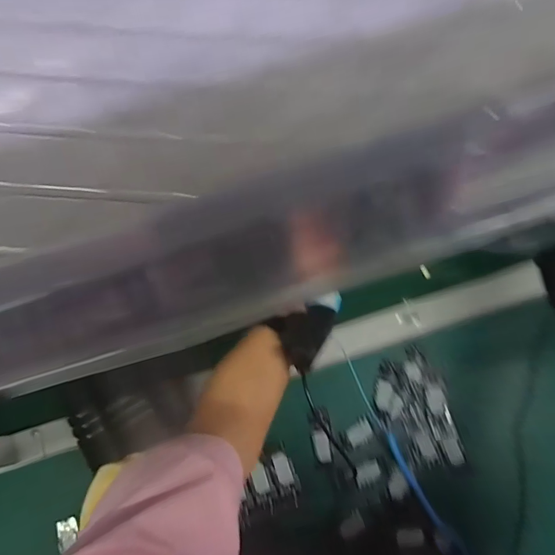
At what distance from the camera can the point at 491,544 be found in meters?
0.459

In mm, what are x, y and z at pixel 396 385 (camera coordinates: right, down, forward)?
(155, 141, 523)

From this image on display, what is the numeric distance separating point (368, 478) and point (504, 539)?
6.23 inches

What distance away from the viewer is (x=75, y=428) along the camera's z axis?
0.520 m

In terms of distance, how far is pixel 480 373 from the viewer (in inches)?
19.48

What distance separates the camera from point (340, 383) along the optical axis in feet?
1.733

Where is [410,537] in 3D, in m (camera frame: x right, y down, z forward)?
(0.158, 0.309, 0.477)

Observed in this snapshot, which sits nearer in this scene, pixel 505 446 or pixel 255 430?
pixel 255 430

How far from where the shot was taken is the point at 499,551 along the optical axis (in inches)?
17.88

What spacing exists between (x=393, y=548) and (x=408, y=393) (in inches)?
7.04

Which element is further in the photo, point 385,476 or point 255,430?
point 385,476

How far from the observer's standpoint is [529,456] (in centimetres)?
45.5

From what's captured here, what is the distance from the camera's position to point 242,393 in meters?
0.357

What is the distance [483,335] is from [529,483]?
16.9cm

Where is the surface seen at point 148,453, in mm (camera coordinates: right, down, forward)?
(-94, 128, 292)

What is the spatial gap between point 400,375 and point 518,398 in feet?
0.437

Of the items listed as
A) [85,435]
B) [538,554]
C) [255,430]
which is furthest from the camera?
[85,435]

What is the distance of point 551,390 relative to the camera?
438mm

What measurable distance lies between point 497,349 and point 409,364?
4.21 inches

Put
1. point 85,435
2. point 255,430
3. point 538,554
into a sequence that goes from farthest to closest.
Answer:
point 85,435
point 538,554
point 255,430

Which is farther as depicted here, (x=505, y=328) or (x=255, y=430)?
(x=505, y=328)

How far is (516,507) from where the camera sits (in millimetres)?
459

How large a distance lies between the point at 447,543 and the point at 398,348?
228 mm
